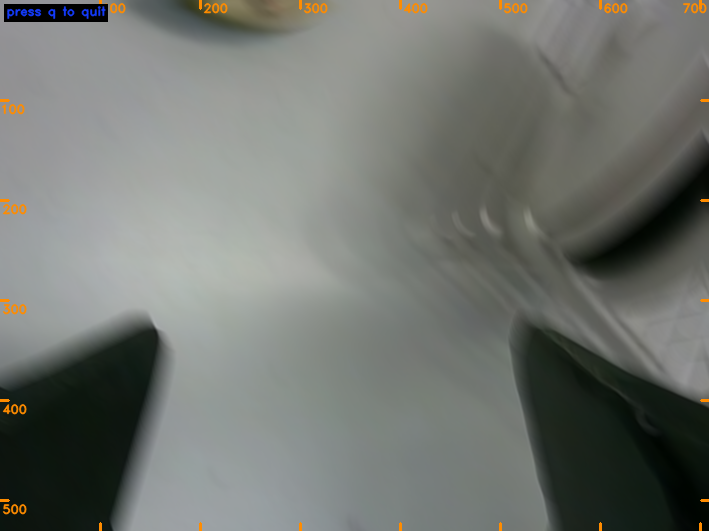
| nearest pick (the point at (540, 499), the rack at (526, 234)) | rack at (526, 234) |
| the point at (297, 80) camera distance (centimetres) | 34.1 |
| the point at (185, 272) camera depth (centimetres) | 30.0 |
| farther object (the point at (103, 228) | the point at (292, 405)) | point at (292, 405) |
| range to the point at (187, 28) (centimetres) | 30.7 |
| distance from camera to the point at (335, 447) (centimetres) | 34.1 |
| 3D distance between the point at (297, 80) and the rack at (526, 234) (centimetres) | 15.6 |
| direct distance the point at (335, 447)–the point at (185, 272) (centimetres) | 13.2 |
